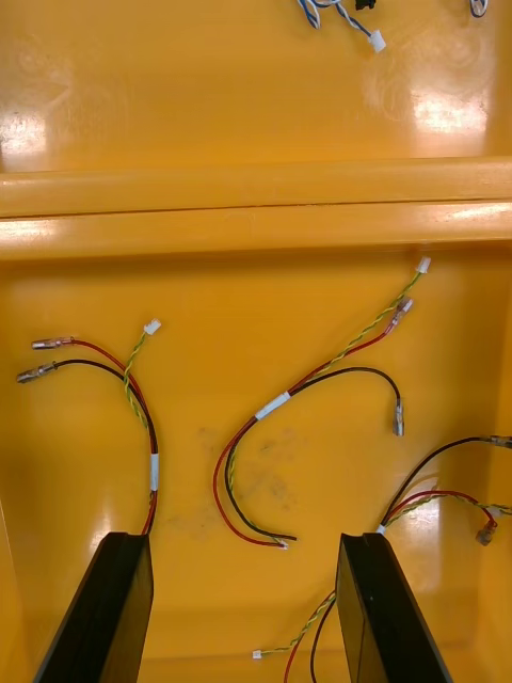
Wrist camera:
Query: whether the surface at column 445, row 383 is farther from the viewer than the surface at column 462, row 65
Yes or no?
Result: yes
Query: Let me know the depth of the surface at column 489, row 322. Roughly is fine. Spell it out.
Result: two hundred thirty-six millimetres
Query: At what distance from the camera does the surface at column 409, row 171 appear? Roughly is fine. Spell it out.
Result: one hundred fifty-five millimetres
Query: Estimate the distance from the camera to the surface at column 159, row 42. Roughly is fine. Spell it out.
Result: one hundred ninety-seven millimetres
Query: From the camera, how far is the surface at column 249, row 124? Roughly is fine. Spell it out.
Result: two hundred seven millimetres
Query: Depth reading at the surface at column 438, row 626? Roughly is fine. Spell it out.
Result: two hundred eighty-four millimetres
